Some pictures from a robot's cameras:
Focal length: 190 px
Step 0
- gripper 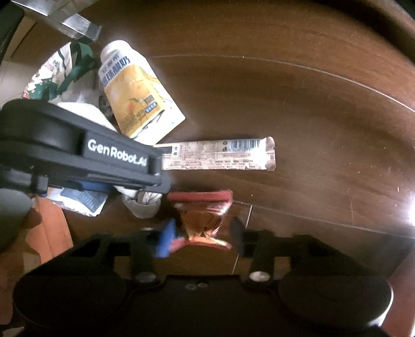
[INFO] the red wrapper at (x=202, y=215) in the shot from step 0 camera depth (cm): 14.9
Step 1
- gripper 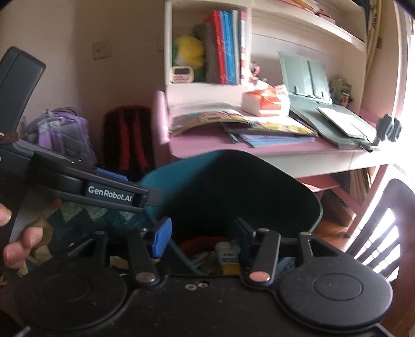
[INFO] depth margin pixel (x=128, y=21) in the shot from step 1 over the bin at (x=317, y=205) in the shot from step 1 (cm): 34.2
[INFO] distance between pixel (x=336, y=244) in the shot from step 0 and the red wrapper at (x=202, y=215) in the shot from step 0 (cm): 13.7
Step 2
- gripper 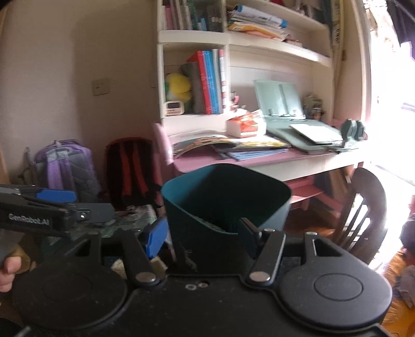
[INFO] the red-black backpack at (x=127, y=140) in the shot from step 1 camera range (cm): 78.8
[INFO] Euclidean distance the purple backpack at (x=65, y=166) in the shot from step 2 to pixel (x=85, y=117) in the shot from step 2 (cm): 29.2
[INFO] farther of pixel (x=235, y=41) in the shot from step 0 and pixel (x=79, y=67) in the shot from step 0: pixel (x=79, y=67) in the shot from step 0
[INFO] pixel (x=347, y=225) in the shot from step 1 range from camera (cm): 108.6
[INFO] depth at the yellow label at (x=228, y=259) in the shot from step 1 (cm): 39.0
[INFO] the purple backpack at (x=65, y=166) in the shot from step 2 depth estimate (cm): 68.1
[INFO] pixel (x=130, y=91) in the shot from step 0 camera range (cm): 14.6
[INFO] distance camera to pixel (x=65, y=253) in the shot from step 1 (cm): 6.0
